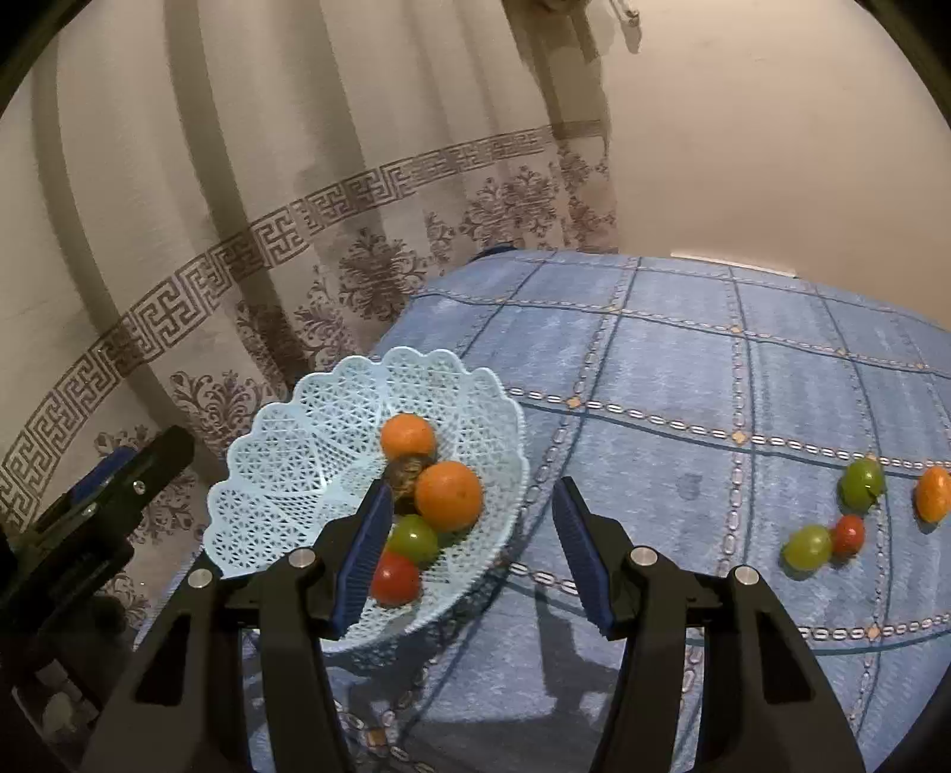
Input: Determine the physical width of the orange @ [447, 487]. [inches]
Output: I'd put it at 1.4 inches.
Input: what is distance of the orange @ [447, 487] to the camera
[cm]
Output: Around 18.7 centimeters.
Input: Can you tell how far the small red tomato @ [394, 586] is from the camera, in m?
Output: About 0.159 meters from the camera.
